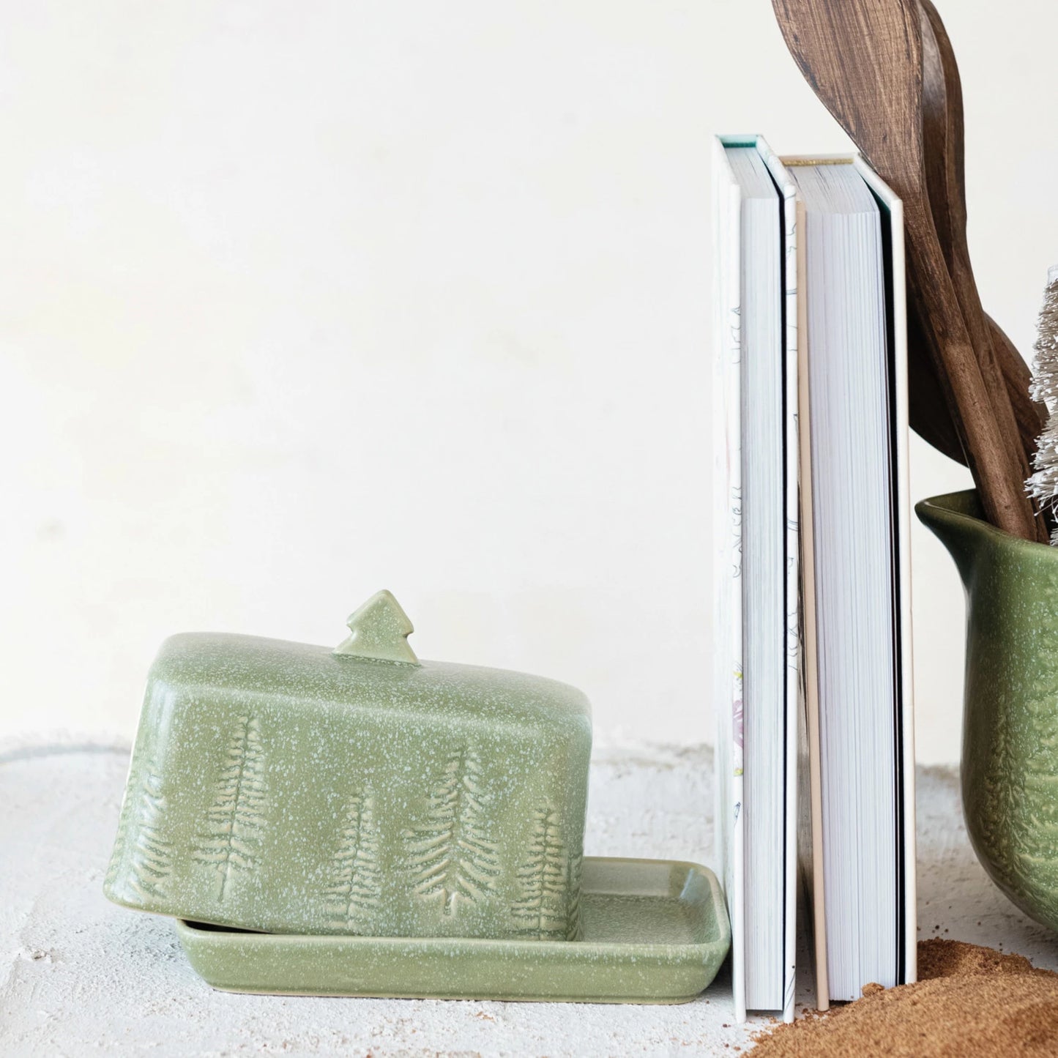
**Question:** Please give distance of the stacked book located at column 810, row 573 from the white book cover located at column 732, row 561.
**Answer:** Around 23 mm, point to point.

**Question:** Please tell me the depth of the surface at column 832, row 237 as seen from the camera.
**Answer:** 509 mm from the camera.

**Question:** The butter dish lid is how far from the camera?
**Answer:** Roughly 522 mm.

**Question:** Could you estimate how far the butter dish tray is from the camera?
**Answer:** Depth: 522 mm.

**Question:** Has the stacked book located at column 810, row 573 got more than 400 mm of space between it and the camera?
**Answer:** Yes.

